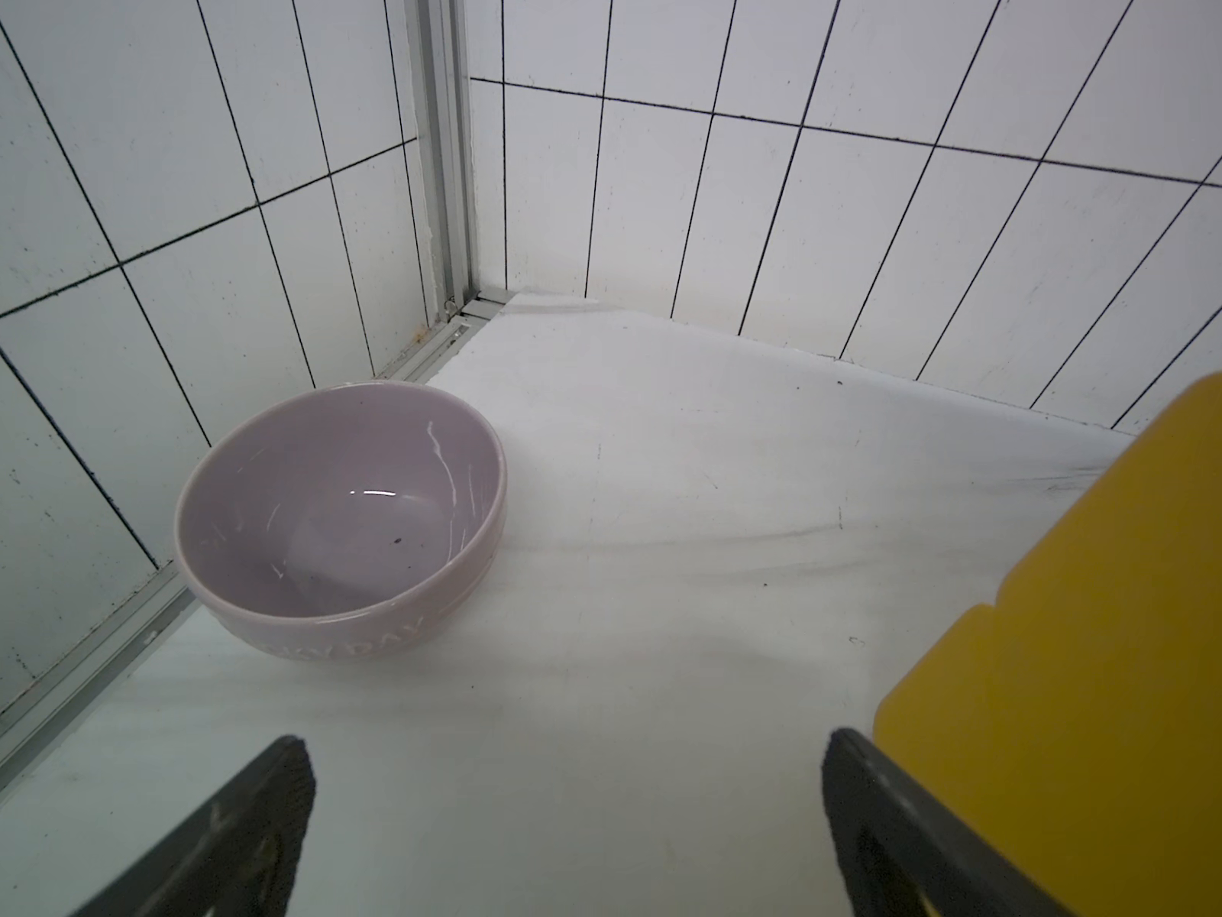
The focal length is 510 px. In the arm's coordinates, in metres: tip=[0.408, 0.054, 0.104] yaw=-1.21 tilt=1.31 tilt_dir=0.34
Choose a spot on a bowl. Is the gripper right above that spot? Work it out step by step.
Bowl: at (337, 529)
Where the gripper would land: (533, 878)
Offset right in the picture ≈ -0.091 m
Offset up in the picture ≈ 0.115 m
Picture right, in the arm's axes = (cos(yaw), sin(yaw)) = (cos(-1.21), sin(-1.21)) = (0.353, -0.936)
Picture up, in the arm's axes = (-sin(yaw), cos(yaw)) = (0.936, 0.353)
Move = offset right · picture right + offset up · picture up = -0.091 · (0.353, -0.936) + 0.115 · (0.936, 0.353) = (0.076, 0.126) m
Target = tip + move = (0.408, 0.054) + (0.076, 0.126) = (0.484, 0.180) m
Length of the move = √(0.076² + 0.126²) = 0.147 m
Lined up (within 0.02 m)? 0.147 ≥ 0.02, so no
